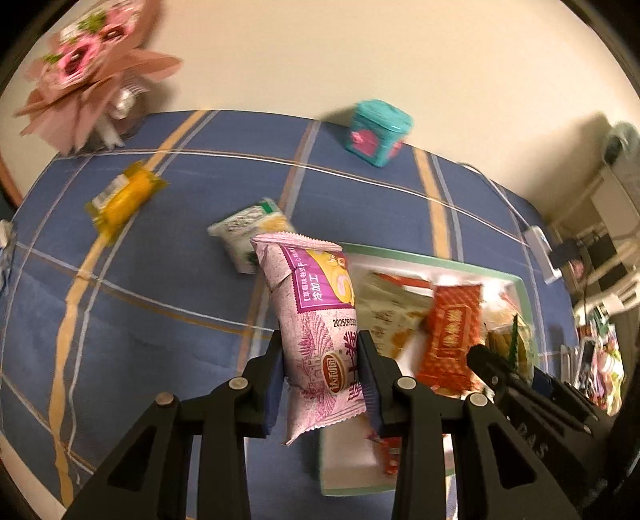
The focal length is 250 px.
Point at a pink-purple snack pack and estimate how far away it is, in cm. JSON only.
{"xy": [316, 320], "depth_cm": 10.4}
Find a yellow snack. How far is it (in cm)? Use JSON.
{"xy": [122, 198], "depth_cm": 21.2}
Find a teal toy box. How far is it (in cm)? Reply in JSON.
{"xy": [378, 132], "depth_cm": 29.9}
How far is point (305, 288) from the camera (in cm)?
10.7
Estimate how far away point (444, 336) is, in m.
0.216
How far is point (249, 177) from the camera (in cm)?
29.2
